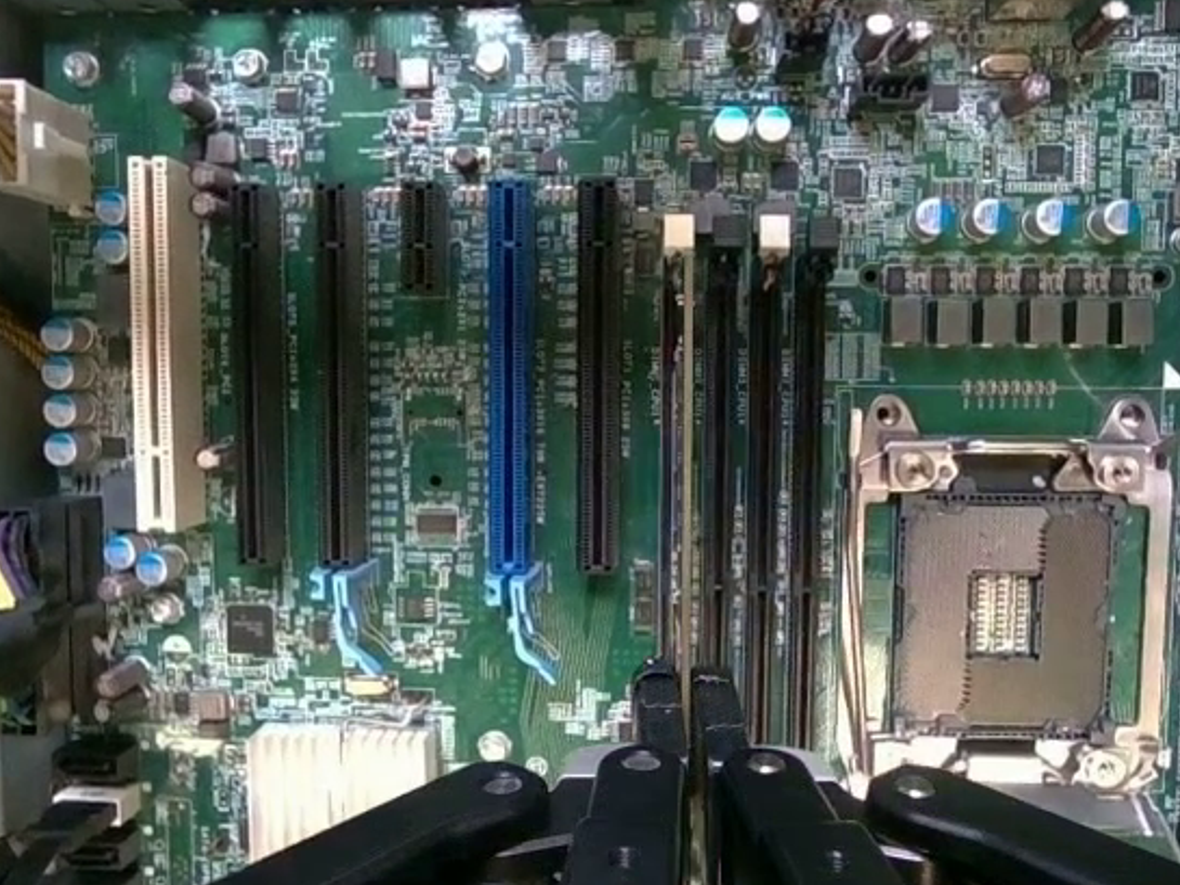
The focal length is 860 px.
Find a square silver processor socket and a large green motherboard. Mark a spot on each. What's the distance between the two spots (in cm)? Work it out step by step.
Square silver processor socket: at (1005, 602), depth ~ 19.9 cm
Large green motherboard: at (438, 407), depth ~ 20.5 cm
Offset across the image ~ 14.2 cm
Depth offset = 20.5 - 19.9 = 0.6 cm
Distance = sqrt(offset across the image**2 + depth offset**2) = sqrt(14.2**2 + 0.6**2) = 14.2 cm
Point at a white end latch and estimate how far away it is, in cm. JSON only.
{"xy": [678, 230], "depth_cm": 18.1}
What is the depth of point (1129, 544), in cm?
19.8
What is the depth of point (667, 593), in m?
0.204
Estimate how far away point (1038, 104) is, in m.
0.187
